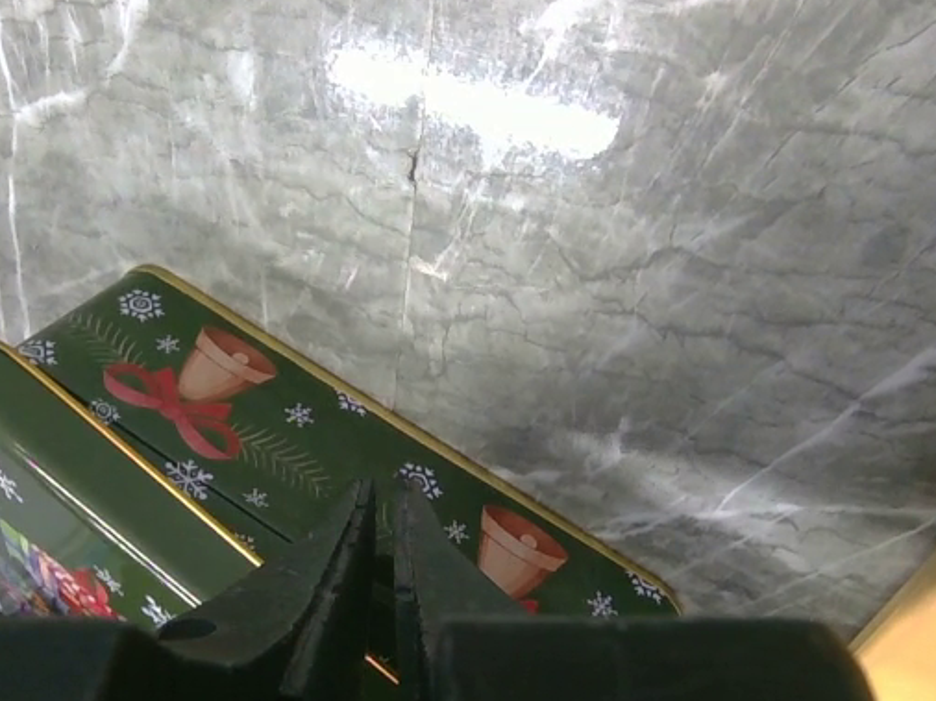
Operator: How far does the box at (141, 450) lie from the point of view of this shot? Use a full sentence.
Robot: The box sits 0.155 metres from the camera.
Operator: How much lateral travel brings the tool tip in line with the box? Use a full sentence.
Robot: Relative to the jaws, the side-to-side position of the box is 0.052 metres to the left.
